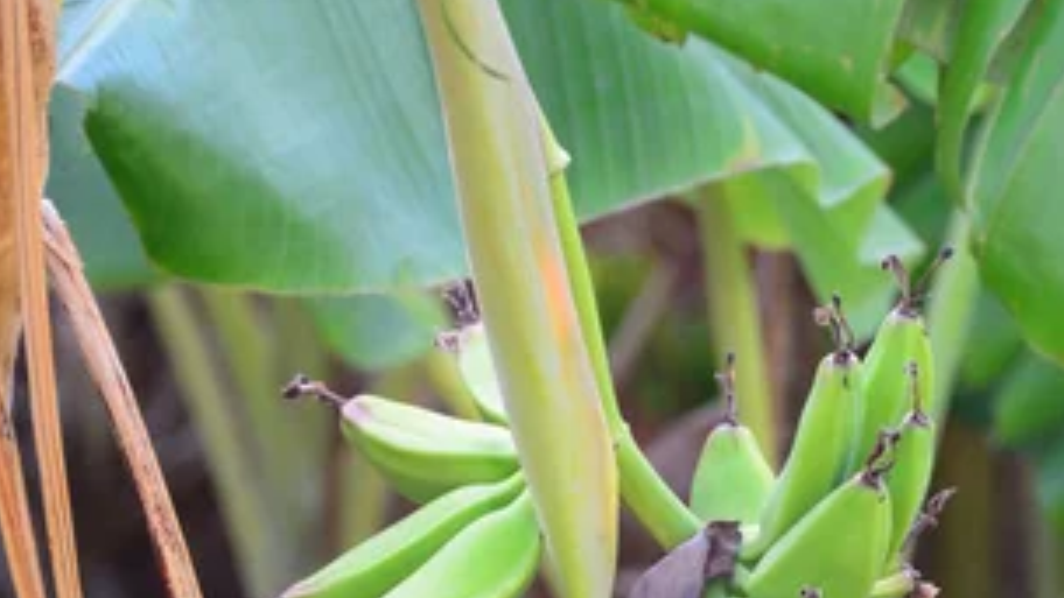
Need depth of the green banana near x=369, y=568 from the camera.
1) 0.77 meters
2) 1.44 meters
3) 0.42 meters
2
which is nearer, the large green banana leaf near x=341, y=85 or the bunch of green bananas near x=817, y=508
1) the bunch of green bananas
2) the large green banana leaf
1
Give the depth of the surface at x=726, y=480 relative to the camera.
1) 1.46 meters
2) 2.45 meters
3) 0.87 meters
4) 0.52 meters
1
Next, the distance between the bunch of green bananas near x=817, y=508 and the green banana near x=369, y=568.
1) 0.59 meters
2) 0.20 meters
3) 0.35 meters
2
